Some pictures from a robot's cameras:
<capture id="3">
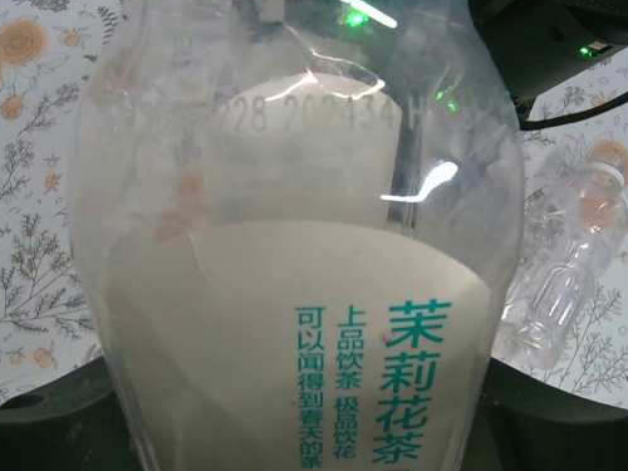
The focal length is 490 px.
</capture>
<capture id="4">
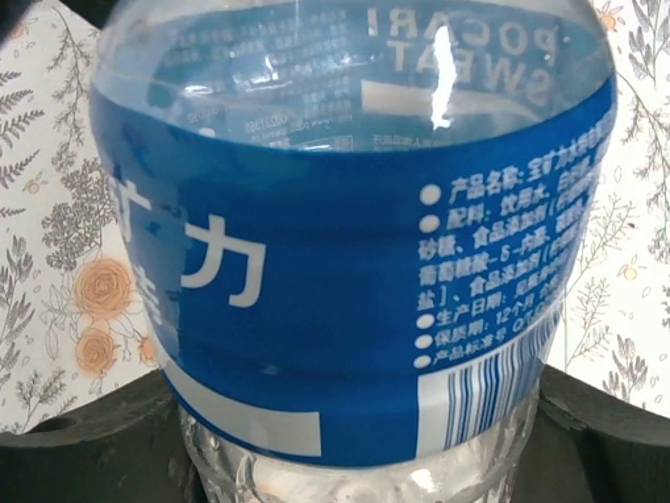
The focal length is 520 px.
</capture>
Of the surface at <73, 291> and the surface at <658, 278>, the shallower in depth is the surface at <658, 278>.
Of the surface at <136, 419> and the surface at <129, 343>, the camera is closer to the surface at <136, 419>.
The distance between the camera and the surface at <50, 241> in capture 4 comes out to 36.2 cm.
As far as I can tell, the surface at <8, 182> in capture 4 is 37.4 cm from the camera.
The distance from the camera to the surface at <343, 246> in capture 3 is 6.2 cm.
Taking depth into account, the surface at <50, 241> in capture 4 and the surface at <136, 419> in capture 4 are 33.4 cm apart.
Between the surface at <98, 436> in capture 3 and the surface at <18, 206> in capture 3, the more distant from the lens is the surface at <18, 206> in capture 3.
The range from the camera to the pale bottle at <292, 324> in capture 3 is 6.5 cm.
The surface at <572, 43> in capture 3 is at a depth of 16.8 cm.
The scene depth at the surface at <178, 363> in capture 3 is 6.6 cm.
